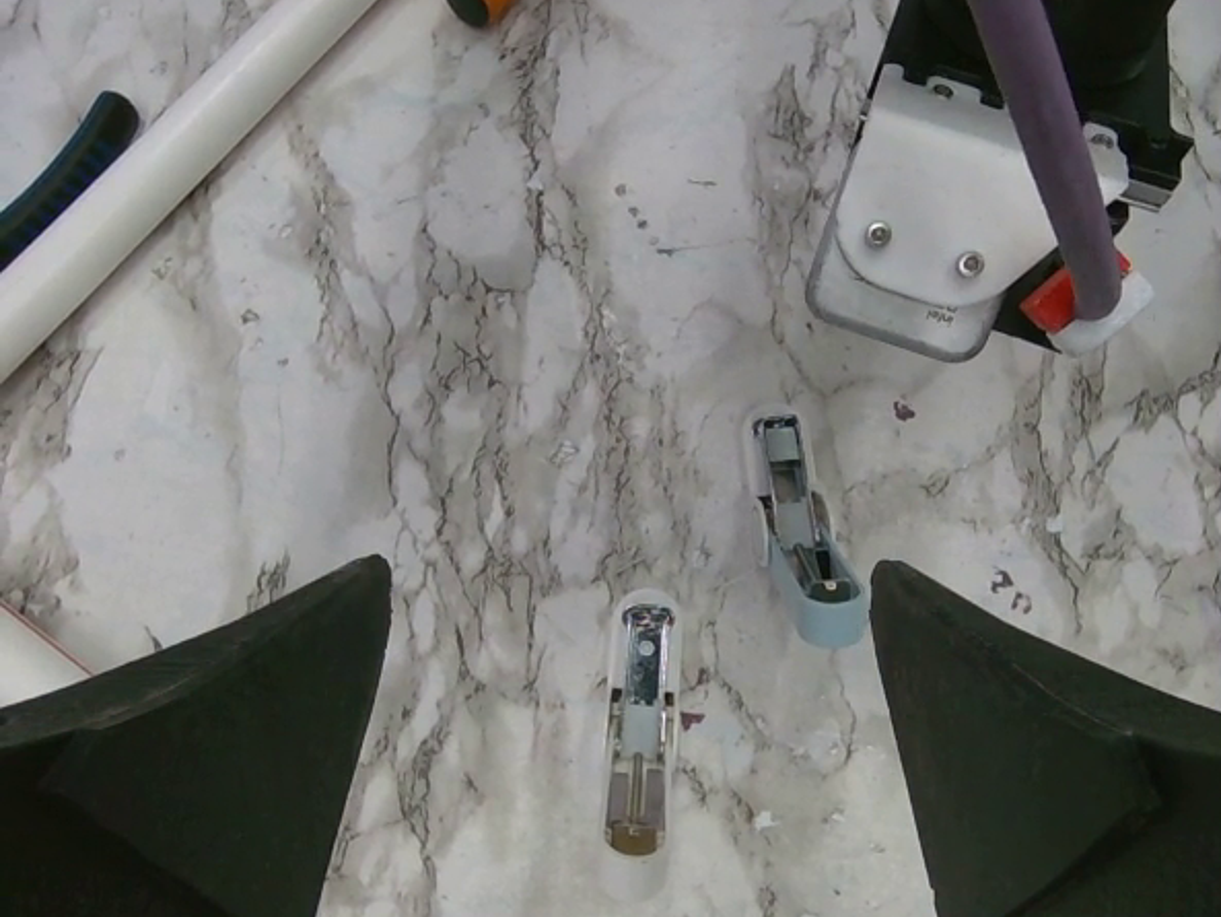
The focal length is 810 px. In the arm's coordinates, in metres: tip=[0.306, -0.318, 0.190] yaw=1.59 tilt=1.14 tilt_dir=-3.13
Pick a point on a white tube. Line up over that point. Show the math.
White tube: at (167, 163)
Going straight down, the gripper lands at: (640, 638)
Gap right in the picture ~ -0.195 m
Gap up in the picture ~ 0.192 m
Picture right, in the arm's axes = (cos(yaw), sin(yaw)) = (cos(1.59), sin(1.59)) = (-0.019, 1.000)
Picture up, in the arm's axes = (-sin(yaw), cos(yaw)) = (-1.000, -0.019)
Move = gap right * picture right + gap up * picture up = -0.195 * (-0.019, 1.000) + 0.192 * (-1.000, -0.019) = (-0.188, -0.199) m
Target = tip + move = (0.306, -0.318) + (-0.188, -0.199) = (0.118, -0.517) m
Distance to move = sqrt((-0.188)**2 + (-0.199)**2) = 0.274 m
Lined up before moving (within 0.02 m)? 0.274 >= 0.02, so no
